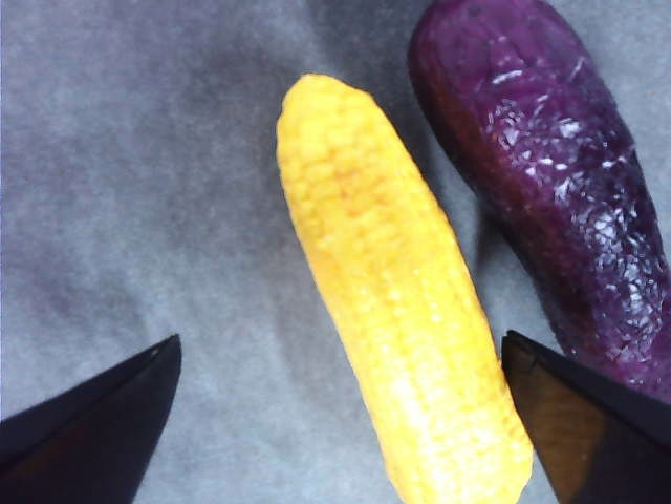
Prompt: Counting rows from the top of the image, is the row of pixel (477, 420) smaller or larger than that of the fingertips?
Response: Larger

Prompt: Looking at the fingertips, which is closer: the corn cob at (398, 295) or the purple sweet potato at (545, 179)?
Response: The corn cob

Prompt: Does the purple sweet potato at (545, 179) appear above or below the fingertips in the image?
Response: Above

